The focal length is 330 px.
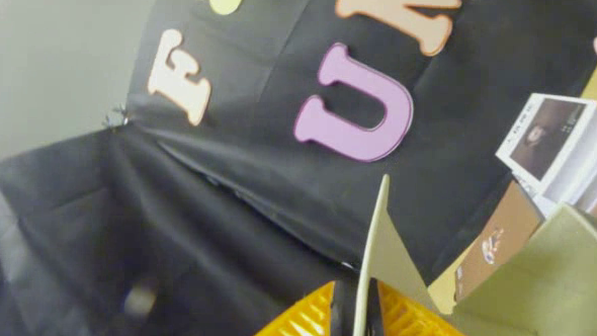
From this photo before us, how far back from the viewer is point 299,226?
42.61 inches

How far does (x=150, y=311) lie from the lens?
29.03 inches

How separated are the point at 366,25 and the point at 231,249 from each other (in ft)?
2.75

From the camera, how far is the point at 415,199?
93.3 cm

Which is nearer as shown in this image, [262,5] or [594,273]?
[594,273]

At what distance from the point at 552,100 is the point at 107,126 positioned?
1.64 metres

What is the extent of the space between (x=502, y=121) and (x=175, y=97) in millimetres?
1113

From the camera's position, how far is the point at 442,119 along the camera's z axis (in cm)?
82.4

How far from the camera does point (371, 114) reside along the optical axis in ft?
2.96

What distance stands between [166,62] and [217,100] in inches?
12.30

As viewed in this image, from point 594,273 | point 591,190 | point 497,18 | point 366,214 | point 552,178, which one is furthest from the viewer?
point 366,214

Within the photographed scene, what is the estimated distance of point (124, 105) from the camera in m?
1.34

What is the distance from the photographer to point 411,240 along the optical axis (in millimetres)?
980

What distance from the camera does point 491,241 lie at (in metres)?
0.54

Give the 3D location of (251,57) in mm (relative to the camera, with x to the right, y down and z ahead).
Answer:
(-161, -397, 995)

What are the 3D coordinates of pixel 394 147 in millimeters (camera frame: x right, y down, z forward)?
(268, -67, 907)

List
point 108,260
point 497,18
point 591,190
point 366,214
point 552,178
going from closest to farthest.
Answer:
point 591,190 < point 552,178 < point 497,18 < point 108,260 < point 366,214

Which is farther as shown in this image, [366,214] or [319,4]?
[366,214]

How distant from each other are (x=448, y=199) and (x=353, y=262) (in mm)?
383

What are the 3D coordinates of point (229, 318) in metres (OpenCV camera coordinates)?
(-0.200, 0.450, 0.783)

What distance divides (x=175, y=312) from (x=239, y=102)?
75.2 cm

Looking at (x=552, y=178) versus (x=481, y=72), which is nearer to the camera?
(x=552, y=178)

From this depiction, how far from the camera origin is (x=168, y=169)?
1.18m
